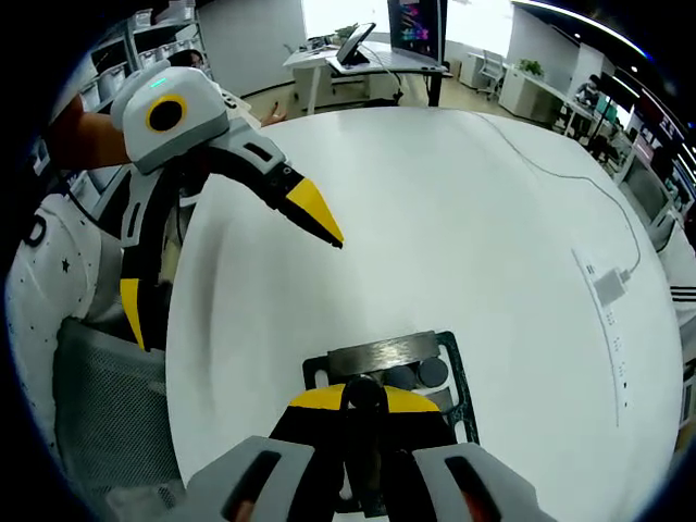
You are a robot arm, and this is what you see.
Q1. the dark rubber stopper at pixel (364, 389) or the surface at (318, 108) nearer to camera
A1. dark rubber stopper at pixel (364, 389)

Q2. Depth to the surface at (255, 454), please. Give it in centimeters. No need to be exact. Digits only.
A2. 4

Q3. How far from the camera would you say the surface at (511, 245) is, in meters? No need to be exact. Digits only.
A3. 0.24

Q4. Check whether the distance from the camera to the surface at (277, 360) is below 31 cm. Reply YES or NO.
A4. YES

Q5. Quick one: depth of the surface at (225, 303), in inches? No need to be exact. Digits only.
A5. 9

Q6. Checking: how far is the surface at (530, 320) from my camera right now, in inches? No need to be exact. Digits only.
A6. 8

